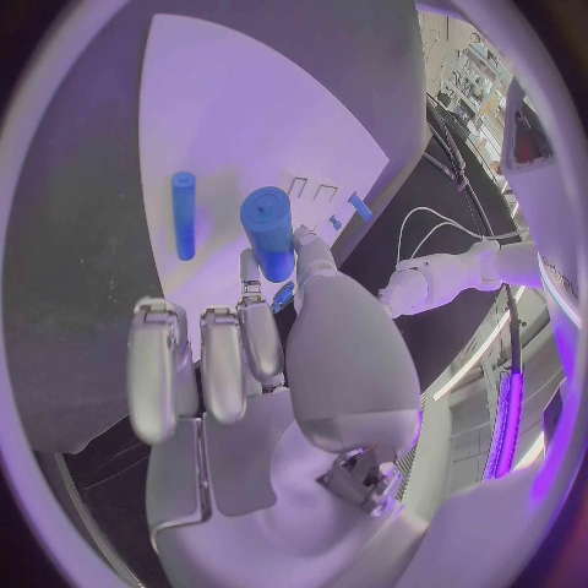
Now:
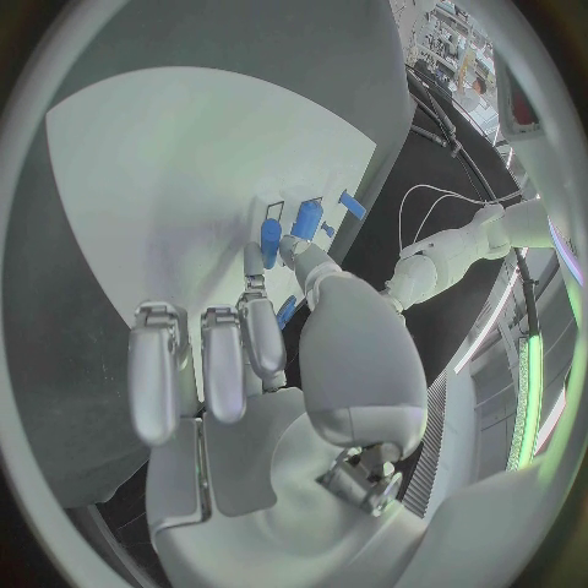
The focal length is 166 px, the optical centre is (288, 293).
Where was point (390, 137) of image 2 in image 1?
[402, 156]
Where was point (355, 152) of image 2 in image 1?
[369, 160]
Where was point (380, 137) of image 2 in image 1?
[393, 154]
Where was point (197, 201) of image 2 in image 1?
[243, 154]
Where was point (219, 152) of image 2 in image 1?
[268, 122]
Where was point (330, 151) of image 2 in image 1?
[348, 151]
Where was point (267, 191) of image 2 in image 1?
[294, 168]
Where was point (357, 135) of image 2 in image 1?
[373, 145]
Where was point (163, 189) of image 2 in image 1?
[222, 132]
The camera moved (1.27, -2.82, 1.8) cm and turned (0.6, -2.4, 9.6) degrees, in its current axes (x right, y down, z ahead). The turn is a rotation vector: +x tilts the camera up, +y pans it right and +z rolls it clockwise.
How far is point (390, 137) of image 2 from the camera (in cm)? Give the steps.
Match in image 1: (402, 156)
Lens distortion: too large to triangulate
Estimated depth: about 28.4 cm
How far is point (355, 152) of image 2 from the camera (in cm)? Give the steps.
Match in image 1: (369, 160)
Lens distortion: too large to triangulate
Estimated depth: about 20.0 cm
